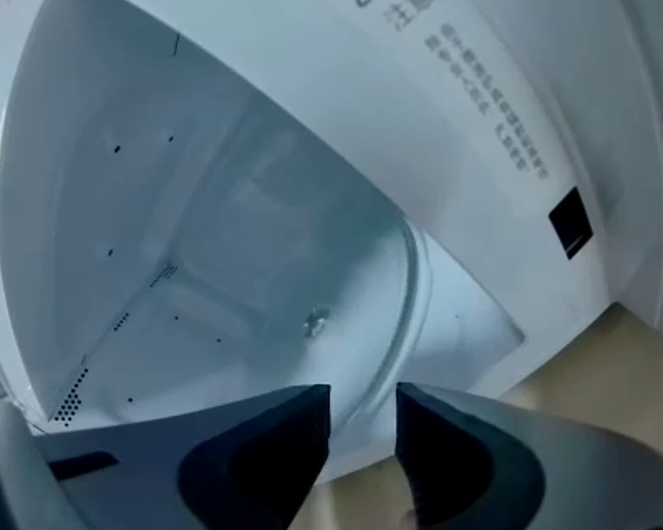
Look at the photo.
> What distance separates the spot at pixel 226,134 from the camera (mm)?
246 mm
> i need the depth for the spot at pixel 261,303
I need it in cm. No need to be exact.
39 cm
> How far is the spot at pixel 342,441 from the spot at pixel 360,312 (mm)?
102 mm
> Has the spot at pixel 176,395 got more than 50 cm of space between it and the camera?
no
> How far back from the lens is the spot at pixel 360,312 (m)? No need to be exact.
0.21 m
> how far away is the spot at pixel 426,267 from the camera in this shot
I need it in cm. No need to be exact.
15 cm
